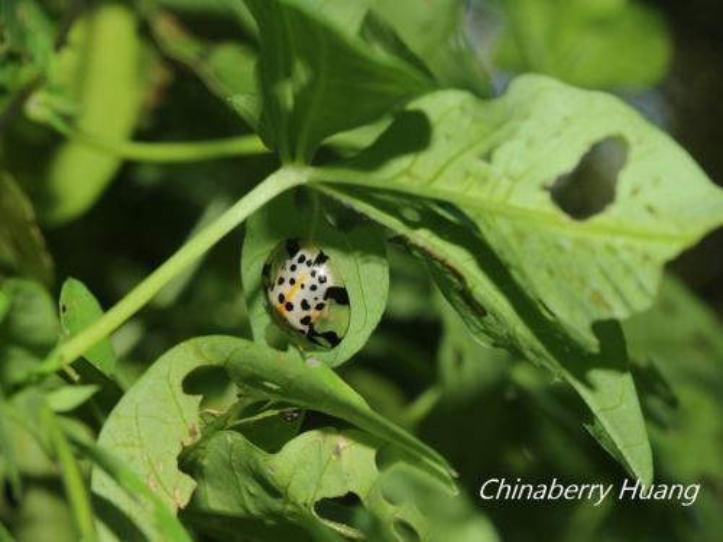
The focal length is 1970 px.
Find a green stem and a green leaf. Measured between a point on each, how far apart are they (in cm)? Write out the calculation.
Green stem: at (174, 268), depth ≈ 15.7 cm
Green leaf: at (518, 318), depth ≈ 16.2 cm
Difference across the image ≈ 2.8 cm
Depth difference = 16.2 - 15.7 = 0.5 cm
Distance = sqrt(difference across the image^2 + depth difference^2) = sqrt(2.8^2 + 0.5^2) = 2.8 cm
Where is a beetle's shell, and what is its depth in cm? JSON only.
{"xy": [307, 294], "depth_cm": 18.3}
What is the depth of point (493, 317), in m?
0.164
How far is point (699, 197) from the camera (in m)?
0.151
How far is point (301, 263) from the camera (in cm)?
18.0
